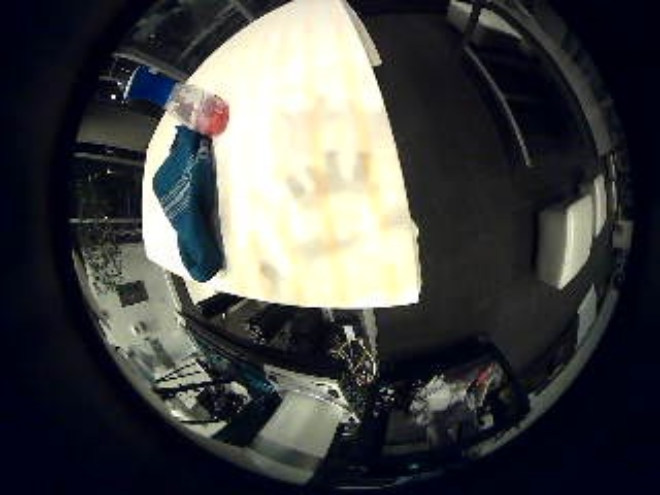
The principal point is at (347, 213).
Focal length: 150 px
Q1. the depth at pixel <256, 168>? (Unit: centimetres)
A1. 21.6

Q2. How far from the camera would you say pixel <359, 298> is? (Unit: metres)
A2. 0.177

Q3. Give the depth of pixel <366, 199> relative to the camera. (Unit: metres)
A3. 0.181

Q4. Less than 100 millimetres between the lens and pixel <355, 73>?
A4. No.

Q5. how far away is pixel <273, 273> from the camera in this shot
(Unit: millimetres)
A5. 203

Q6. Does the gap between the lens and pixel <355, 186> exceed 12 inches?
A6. No.

